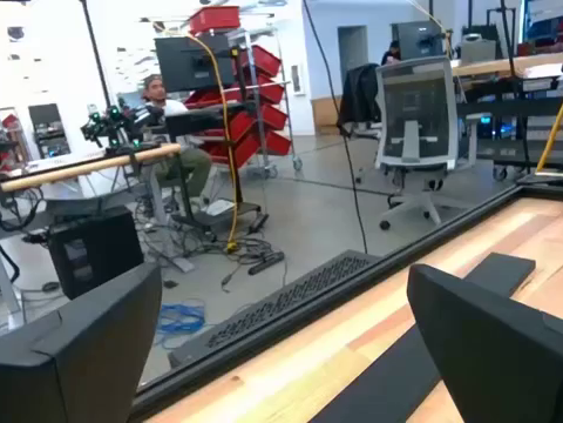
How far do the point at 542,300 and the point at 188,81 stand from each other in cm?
297.8

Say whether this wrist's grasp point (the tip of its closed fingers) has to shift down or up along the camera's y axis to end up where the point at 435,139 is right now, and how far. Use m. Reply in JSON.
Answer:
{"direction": "up", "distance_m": 0.437}

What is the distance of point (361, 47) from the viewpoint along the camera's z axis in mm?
4706

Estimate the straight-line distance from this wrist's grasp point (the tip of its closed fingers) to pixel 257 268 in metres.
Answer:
2.234

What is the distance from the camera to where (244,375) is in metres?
0.347

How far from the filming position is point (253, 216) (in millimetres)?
3171

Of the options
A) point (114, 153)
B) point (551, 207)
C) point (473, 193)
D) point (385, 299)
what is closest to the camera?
point (385, 299)

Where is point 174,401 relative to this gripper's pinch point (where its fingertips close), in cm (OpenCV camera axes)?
(-10.0, 15.0, 22.2)

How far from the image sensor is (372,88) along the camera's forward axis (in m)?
3.171

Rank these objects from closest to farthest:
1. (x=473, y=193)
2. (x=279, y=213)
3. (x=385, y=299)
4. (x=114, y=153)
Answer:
(x=385, y=299) < (x=114, y=153) < (x=473, y=193) < (x=279, y=213)

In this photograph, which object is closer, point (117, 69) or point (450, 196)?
point (450, 196)

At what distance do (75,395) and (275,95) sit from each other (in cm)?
372.6

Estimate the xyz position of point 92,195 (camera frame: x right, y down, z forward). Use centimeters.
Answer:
(-121.4, -10.1, 235.9)

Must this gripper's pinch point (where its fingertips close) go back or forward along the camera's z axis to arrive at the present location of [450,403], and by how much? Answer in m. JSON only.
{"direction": "forward", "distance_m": 0.182}

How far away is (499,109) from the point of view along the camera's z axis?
228.4cm

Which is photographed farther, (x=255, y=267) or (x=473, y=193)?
(x=473, y=193)

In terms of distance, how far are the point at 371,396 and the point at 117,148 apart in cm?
235.5

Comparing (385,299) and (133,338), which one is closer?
(133,338)

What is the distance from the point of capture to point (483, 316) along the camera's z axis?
0.080m

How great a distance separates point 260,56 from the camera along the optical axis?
347.0 cm

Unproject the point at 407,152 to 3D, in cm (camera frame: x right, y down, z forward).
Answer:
(76.8, -36.2, 237.5)

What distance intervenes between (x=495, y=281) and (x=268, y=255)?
2.086 metres

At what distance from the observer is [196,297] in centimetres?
210.6

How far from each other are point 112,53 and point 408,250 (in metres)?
4.228

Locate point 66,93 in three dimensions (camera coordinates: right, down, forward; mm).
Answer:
(-2247, -1231, 3821)

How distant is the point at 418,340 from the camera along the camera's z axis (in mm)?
360

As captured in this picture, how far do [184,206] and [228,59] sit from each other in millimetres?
1279
